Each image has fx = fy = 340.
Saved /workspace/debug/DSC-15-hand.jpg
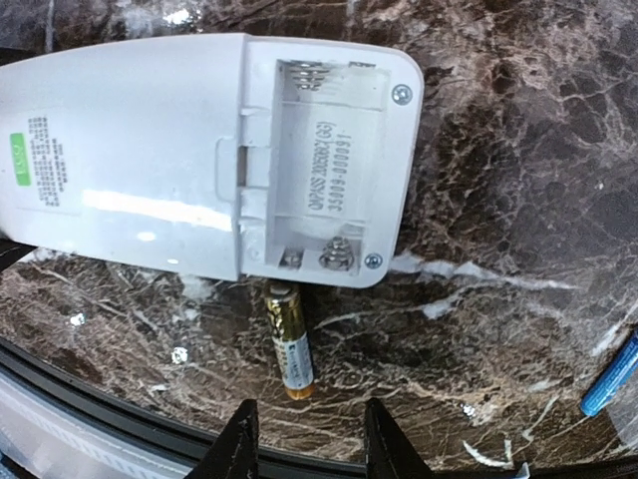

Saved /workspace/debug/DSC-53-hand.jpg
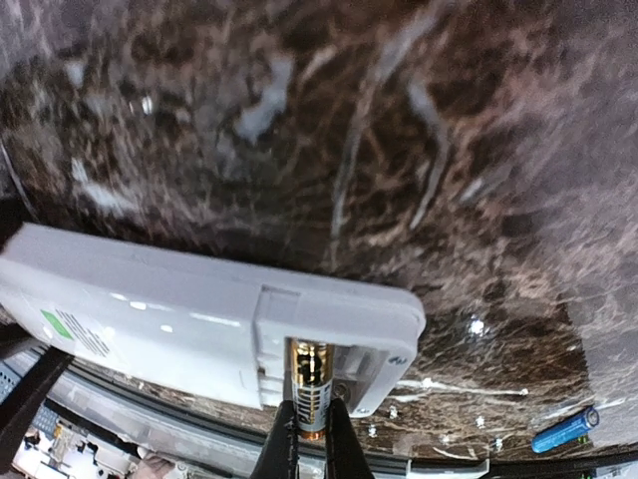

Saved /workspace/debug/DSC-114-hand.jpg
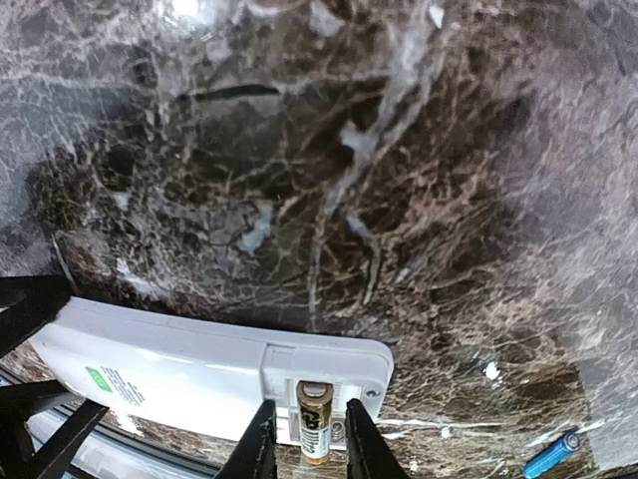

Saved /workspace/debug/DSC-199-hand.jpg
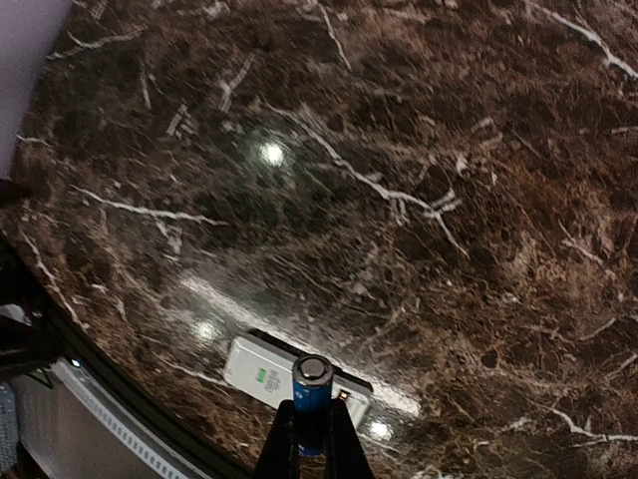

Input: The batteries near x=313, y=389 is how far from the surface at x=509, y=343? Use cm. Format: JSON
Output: {"estimate_cm": 24.6}
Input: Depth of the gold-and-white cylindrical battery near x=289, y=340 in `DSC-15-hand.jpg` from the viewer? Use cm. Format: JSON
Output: {"estimate_cm": 9.5}
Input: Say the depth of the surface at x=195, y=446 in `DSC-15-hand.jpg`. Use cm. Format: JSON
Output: {"estimate_cm": 15.6}
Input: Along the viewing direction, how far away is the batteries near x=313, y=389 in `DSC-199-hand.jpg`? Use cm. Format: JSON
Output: {"estimate_cm": 8.1}
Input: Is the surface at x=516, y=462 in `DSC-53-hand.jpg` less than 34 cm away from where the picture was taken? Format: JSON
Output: {"estimate": true}
